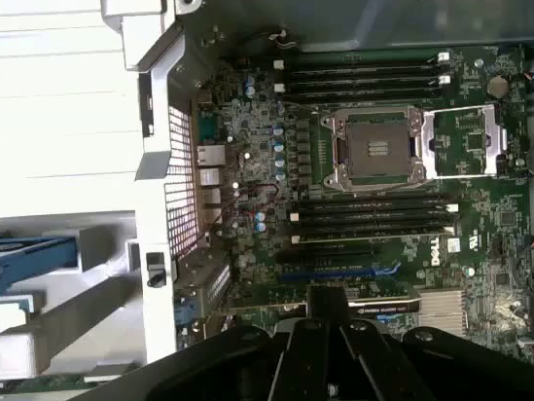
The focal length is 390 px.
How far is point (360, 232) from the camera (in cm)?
35.6
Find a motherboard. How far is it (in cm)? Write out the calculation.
Location: (364, 172)
Opposite edges: (351, 53), (353, 312)
Span in pixels = √((353 − 351)² + (312 − 53)²) = 259 px
Actual span ≈ 22.6 cm
Distance = focal length × actual span / span in pixels = 390 × 22.6 / 259 = 34.0 cm
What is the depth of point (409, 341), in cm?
10.8
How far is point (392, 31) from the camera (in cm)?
31.6
